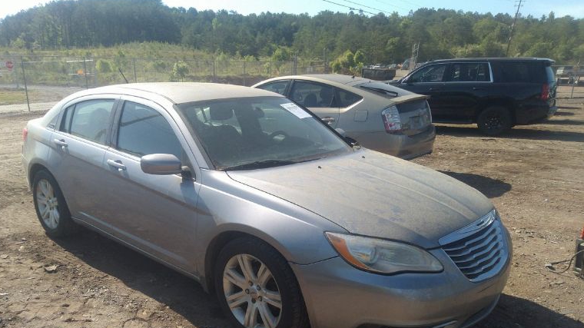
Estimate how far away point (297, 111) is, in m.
4.633
